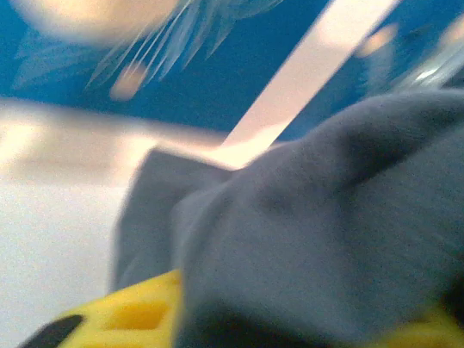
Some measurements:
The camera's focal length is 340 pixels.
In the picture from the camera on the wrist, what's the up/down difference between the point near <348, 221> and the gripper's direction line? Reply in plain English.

Around 3.0 cm up, I think.

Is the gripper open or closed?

It's hard to tell, because the grey fabric covers much of the gripper.

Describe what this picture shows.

A blurry close-up shows dark grey-blue fabric bunched up in front of yellow gripper parts, with a pale surface on the left and a blue area crossed by a pale diagonal strip behind it.

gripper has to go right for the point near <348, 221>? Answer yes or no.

Yes.

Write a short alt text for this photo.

Blurry close-up of dark grey cloth draped over a yellow gripper, with blue and white behind it.

